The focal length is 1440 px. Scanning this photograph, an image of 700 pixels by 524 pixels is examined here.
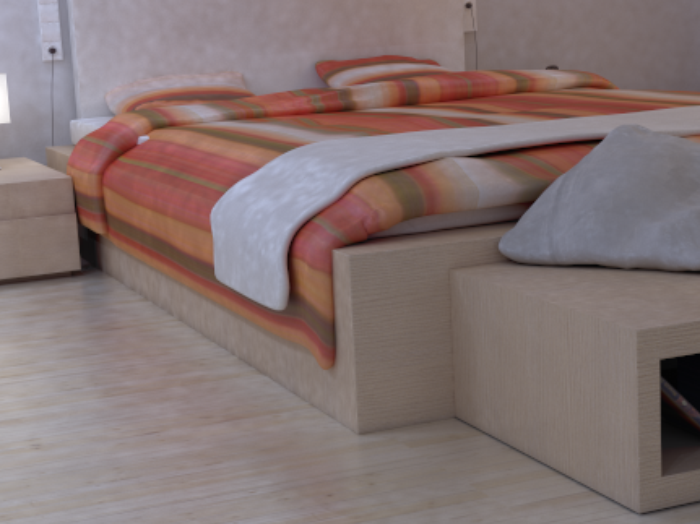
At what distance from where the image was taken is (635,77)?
6529 mm

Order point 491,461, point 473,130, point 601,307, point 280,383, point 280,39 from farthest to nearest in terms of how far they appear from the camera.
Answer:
point 280,39 > point 473,130 > point 280,383 > point 491,461 > point 601,307

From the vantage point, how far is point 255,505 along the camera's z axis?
8.06 ft

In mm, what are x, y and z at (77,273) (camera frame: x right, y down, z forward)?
(-905, 38, 4750)

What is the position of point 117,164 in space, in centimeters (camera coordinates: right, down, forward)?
(-71, -30, 436)

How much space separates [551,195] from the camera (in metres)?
2.92

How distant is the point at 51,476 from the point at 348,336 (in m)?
0.63

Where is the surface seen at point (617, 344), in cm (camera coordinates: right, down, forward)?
(43, 13, 233)

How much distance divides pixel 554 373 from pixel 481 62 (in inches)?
151

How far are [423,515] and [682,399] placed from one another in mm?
477

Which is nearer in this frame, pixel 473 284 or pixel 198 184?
pixel 473 284

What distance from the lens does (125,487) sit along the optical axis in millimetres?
2582

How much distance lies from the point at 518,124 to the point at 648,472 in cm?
147

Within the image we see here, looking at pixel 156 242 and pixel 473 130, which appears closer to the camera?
pixel 473 130

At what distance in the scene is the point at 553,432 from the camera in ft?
8.38

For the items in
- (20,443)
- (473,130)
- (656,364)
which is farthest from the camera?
(473,130)

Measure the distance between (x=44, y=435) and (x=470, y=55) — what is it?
367cm

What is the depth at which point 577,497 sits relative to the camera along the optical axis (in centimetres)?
242

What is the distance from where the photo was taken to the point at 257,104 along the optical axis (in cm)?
473

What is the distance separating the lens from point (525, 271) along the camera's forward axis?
2791 mm

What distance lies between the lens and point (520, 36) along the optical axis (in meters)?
6.27

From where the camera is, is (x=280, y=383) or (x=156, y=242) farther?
(x=156, y=242)

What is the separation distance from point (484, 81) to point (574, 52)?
1.52m
